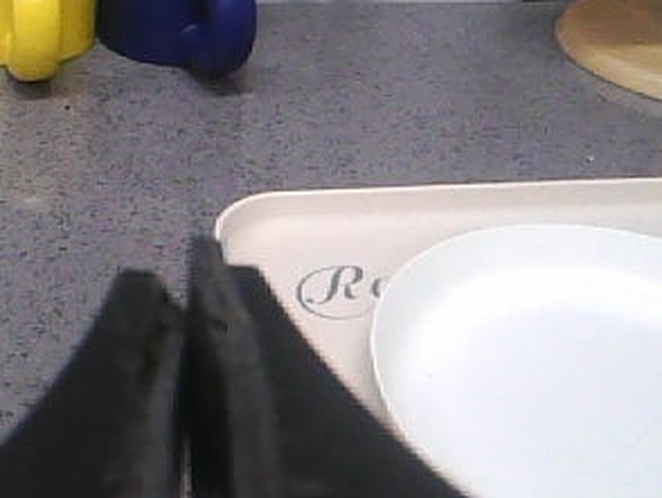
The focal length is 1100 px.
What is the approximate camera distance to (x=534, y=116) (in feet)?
1.928

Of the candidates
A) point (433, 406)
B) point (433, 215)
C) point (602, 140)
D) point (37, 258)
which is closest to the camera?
point (433, 406)

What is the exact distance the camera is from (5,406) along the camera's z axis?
361 millimetres

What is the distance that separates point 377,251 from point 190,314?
1.145ft

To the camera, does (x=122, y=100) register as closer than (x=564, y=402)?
No

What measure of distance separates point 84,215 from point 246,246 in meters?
0.070

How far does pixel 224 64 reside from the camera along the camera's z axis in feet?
1.831

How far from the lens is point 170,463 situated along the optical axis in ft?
0.316

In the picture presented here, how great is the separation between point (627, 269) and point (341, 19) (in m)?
0.283

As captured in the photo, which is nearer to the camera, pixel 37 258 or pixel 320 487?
pixel 320 487

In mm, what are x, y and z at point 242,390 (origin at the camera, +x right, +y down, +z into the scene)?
(-7, 12, 93)

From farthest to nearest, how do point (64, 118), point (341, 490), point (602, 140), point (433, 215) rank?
point (602, 140) → point (64, 118) → point (433, 215) → point (341, 490)

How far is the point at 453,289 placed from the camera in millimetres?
435

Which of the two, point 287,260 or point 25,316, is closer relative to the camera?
point 25,316

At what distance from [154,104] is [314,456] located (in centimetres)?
48.2

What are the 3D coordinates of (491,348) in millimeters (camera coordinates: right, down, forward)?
(57, 35, 421)

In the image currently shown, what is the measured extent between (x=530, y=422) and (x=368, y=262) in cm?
9.7

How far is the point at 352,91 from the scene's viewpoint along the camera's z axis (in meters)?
0.590

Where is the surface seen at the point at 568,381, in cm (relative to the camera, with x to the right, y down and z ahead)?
(8.1, 4.5, 41.1)

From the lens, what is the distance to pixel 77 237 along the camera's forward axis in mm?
444

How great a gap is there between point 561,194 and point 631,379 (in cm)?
11.4

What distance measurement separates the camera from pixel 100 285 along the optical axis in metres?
0.422

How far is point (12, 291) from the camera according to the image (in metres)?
0.409
